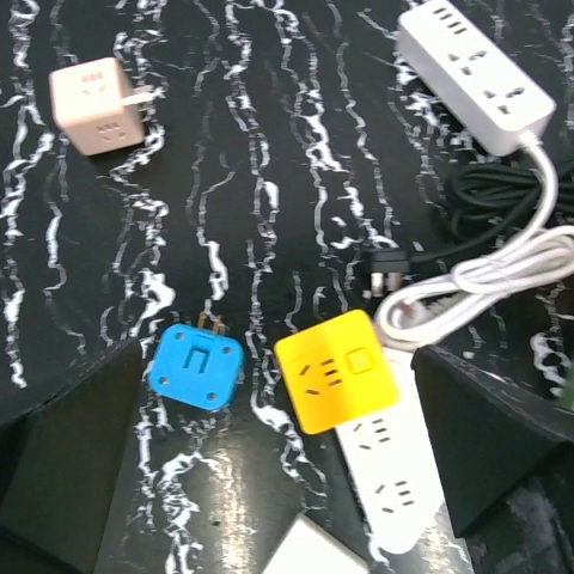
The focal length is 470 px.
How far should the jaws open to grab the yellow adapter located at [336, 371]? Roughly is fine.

~61 millimetres

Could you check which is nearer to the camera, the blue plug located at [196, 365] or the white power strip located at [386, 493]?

the white power strip

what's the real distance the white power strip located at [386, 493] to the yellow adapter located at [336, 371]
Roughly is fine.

~99 millimetres

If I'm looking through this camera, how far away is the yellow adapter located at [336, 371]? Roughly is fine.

~272 millimetres

